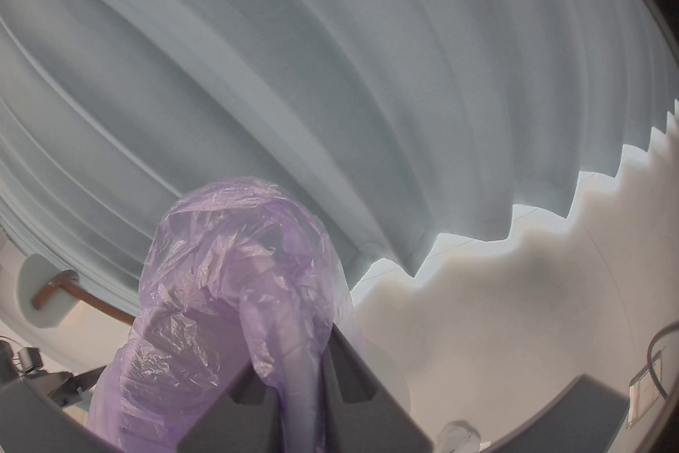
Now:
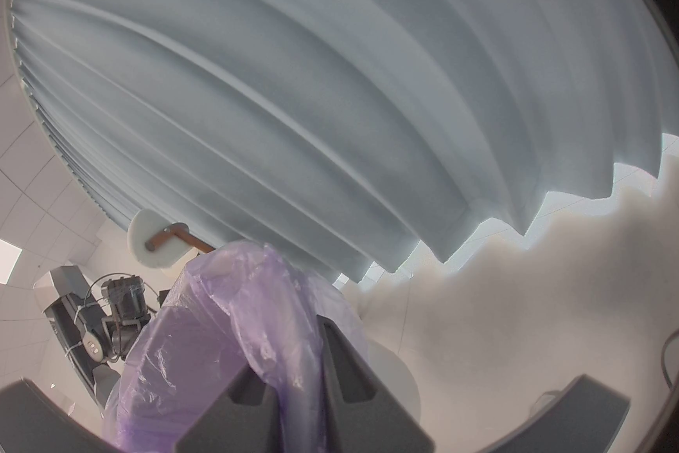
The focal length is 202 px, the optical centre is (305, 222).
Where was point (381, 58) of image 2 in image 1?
[256, 111]
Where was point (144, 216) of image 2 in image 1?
[32, 264]
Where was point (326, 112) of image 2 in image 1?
[197, 168]
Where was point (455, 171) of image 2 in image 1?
[341, 221]
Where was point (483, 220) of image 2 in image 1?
[375, 260]
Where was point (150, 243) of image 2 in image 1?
[35, 300]
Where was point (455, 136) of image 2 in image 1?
[337, 192]
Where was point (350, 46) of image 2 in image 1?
[225, 95]
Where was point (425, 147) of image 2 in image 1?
[308, 200]
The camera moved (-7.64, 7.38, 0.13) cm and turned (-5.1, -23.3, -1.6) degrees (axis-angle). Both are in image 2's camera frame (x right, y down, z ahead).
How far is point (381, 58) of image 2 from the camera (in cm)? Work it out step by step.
Match in image 1: (256, 111)
Lens distortion: too large to triangulate
Depth by eye ≈ 24.4 cm
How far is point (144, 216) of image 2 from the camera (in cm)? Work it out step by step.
Match in image 1: (32, 264)
Lens distortion: too large to triangulate
Depth by eye ≈ 45.7 cm
